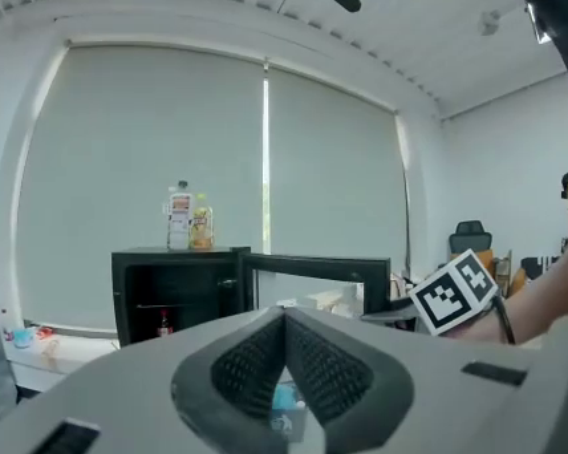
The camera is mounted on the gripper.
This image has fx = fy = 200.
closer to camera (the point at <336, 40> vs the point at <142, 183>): the point at <142, 183>
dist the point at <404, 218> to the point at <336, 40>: 1.99 metres
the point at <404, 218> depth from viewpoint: 2.08 metres
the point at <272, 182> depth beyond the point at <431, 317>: 1.23 metres
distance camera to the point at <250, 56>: 1.33 metres
